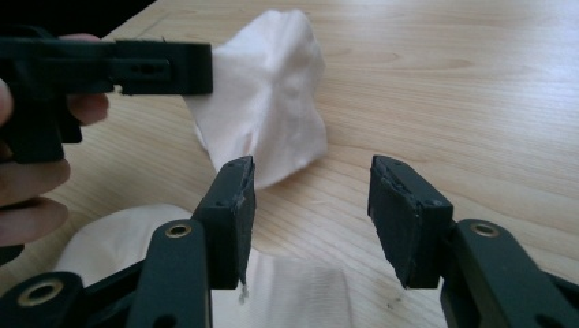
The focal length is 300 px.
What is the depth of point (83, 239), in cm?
19.3
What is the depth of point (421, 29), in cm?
24.7
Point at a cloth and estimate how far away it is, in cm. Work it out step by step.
Pixel: (258, 119)
Opposite edges: (231, 40), (301, 167)
Span in pixels = sqrt((301 - 231)**2 + (167 - 40)**2) = 145 px
Physical span ~ 8.1 cm
Distance = focal length * physical span / span in pixels = 300 * 8.1 / 145 = 16.8 cm
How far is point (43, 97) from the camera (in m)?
0.111
